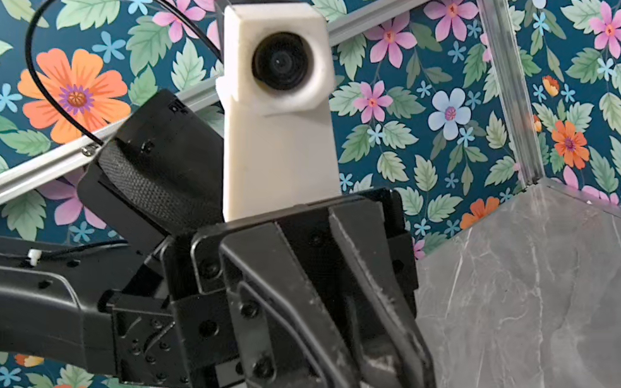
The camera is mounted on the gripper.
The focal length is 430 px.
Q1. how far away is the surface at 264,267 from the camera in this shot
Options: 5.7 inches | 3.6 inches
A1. 5.7 inches

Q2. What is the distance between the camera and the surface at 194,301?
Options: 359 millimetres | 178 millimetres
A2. 178 millimetres

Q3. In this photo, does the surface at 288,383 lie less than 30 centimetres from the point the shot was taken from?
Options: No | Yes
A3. Yes

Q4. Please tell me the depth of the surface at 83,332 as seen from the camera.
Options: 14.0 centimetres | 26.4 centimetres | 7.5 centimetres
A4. 26.4 centimetres

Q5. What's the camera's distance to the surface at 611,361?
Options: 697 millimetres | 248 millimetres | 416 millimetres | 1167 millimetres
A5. 416 millimetres

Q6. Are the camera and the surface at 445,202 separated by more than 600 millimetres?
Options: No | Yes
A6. Yes

